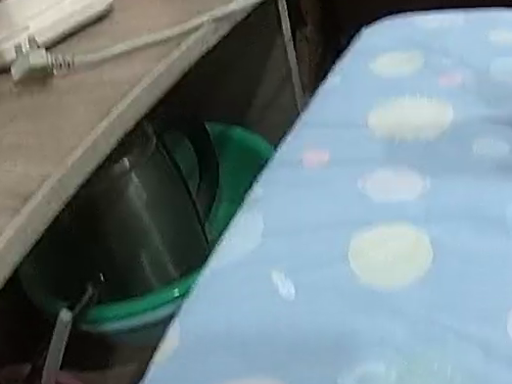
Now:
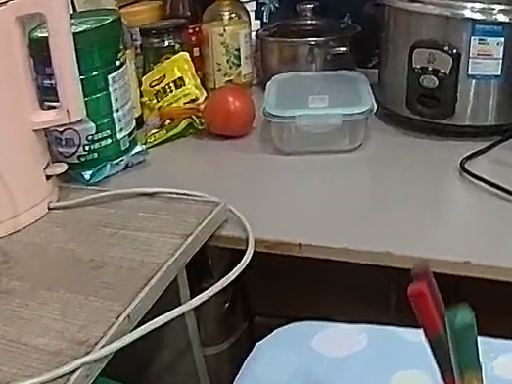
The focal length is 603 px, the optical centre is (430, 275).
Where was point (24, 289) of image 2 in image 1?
[142, 2]
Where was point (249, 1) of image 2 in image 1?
out of view
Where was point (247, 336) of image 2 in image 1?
hidden
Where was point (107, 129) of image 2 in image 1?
out of view
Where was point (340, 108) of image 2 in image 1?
out of view
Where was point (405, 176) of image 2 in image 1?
out of view
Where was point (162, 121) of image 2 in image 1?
out of view
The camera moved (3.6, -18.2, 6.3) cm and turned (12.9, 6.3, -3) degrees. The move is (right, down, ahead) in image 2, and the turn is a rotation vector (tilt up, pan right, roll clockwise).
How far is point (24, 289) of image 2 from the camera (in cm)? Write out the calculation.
In image 1: (142, 2)
Lens distortion: too large to triangulate
Depth ≈ 45.3 cm
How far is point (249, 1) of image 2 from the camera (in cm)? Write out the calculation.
In image 1: out of view, so can't triangulate
Depth ≈ 97.8 cm
